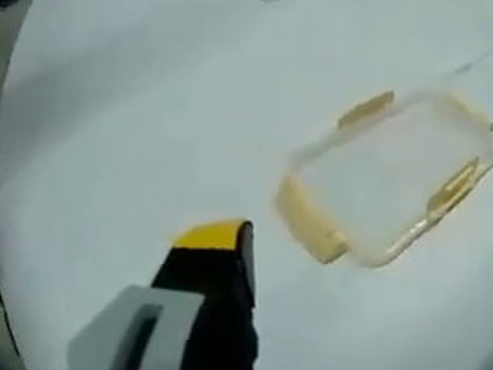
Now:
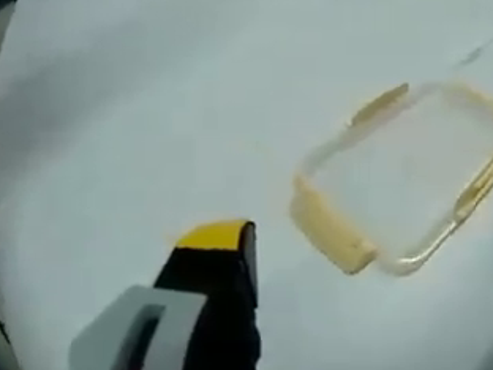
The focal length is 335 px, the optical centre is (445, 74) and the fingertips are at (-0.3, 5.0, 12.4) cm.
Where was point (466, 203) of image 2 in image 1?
[439, 205]
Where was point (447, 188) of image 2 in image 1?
[422, 191]
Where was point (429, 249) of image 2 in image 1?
[400, 245]
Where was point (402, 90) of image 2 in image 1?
[388, 98]
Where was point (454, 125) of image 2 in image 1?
[437, 133]
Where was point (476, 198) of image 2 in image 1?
[450, 201]
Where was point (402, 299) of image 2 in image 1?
[370, 290]
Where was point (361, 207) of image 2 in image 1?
[340, 203]
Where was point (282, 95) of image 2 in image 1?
[277, 99]
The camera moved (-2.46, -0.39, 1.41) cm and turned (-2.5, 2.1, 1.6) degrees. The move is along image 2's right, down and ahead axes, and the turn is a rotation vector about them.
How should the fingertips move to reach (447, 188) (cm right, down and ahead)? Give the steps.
Same point in image 1: (422, 191)
Lens distortion: small
With the camera's turn undone = (422, 191) rotated by (2.5, -2.1, -1.6) degrees = (413, 176)
Parallax in x = 413 - 447 = -34 px
Pixels from centre = 413 - 445 = -32 px
Depth = (focal length · move right - pixels from centre · move ahead) / parallax = (335 · (-2.46) - (-32) · 1.41) / (-34) = (-824.1 - (-45.12)) / (-34) = -778.98 / (-34) = 22.9 cm
Right of the camera ≈ 0.2 cm
Down from the camera ≈ 8.1 cm
Offset = (right, down, depth) - fingertips = (0.2, 8.1, 22.9) - (-0.3, 5.0, 12.4) = (0.5, 3.1, 10.5) cm
Would the fingertips close on that exact spot? no
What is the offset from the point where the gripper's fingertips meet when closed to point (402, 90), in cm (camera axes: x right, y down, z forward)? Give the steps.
Same point in image 1: (388, 98)
Lens distortion: small
With the camera's turn undone = (388, 98) rotated by (2.5, -2.1, -1.6) degrees = (376, 85)
Parallax in x = 376 - 402 = -26 px
Pixels from centre = 376 - 445 = -69 px
Depth = (focal length · move right - pixels from centre · move ahead) / parallax = (335 · (-2.46) - (-69) · 1.41) / (-26) = (-824.1 - (-97.29)) / (-26) = -726.81 / (-26) = 28.0 cm
Right of the camera = (x - centre x) · depth / focal length = (402 - 445) · 28.0 / 335 = -3.6 cm
Down from the camera = (y - centre y) · depth / focal length = (90 - 74) · 28.0 / 335 = 1.3 cm
Offset = (right, down, depth) - fingertips = (-3.6, 1.3, 28.0) - (-0.3, 5.0, 12.4) = (-3.3, -3.7, 15.6) cm
Would the fingertips close on that exact spot? no
